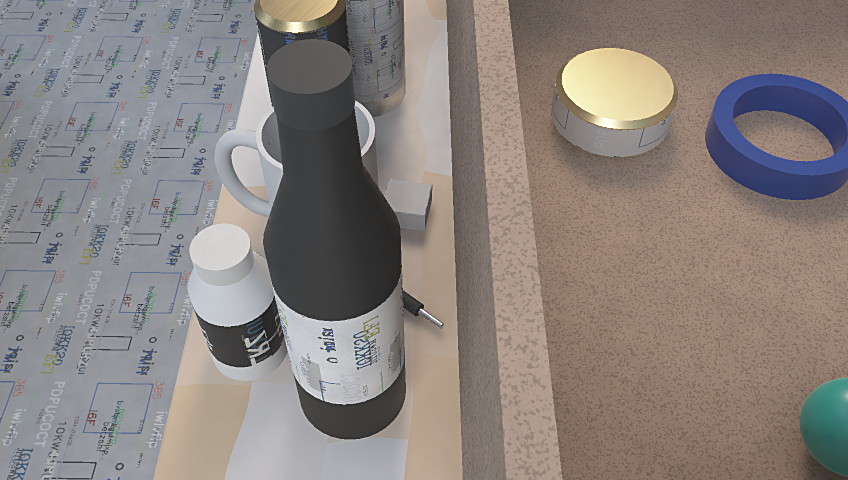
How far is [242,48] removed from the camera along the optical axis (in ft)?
6.98

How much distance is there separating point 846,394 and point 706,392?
75 millimetres

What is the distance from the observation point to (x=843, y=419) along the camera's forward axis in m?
0.41

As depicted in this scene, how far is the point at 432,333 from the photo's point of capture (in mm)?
497

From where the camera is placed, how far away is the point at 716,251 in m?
0.53

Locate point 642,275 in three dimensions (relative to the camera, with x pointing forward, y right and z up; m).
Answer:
(0.521, 0.136, -0.022)

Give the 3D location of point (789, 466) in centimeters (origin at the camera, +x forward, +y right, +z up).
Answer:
(44.1, 19.2, -11.9)

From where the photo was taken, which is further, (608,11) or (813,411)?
(608,11)

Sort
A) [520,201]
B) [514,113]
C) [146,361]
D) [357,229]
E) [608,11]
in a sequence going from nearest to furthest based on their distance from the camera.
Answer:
[520,201]
[514,113]
[357,229]
[608,11]
[146,361]

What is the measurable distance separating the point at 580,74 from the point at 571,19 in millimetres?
118

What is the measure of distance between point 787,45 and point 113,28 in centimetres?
191.2

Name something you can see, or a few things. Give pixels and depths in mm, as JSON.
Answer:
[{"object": "block", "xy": [410, 202], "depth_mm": 542}, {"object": "bottle", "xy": [333, 250], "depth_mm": 338}]

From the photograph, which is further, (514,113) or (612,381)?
(612,381)

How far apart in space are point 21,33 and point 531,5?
1884 millimetres

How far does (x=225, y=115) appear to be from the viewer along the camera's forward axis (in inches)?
77.54

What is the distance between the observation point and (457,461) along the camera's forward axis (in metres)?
0.45

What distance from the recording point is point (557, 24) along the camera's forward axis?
682 millimetres

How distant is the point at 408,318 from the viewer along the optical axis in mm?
504
